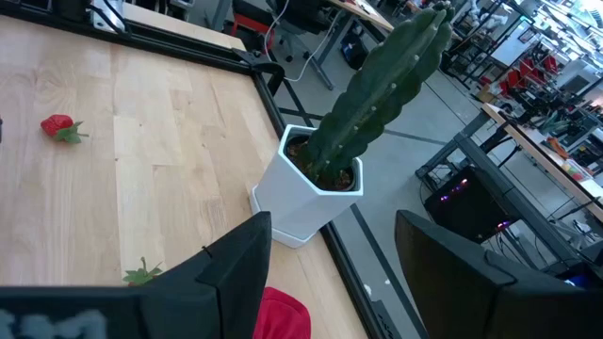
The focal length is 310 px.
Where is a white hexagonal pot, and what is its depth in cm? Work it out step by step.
Location: (304, 206)
Edges: (268, 166), (338, 214)
Span in pixels = √((338 - 268)² + (214 - 166)²) = 85 px
Physical span ≈ 11.6 cm
Distance from the camera = focal length × physical span / span in pixels = 310 × 11.6 / 85 = 42.3 cm
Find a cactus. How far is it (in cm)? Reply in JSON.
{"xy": [402, 60], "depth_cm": 31.4}
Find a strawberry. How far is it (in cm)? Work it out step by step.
Location: (59, 127)
Edges: (64, 115), (64, 140)
Span in pixels = 140 - 115 = 25 px
Physical span ≈ 3.3 cm
Distance from the camera = focal length × physical span / span in pixels = 310 × 3.3 / 25 = 40.9 cm
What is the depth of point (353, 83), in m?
0.35
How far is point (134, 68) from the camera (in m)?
0.57
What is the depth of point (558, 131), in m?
2.42
